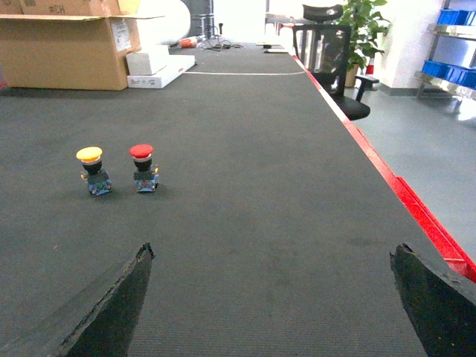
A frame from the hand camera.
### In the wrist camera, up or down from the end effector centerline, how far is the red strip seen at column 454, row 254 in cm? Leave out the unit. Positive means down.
+21.7

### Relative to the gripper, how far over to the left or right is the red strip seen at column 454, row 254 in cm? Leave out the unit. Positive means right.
+27.9

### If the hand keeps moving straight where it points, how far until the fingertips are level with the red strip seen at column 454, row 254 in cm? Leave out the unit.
23.2

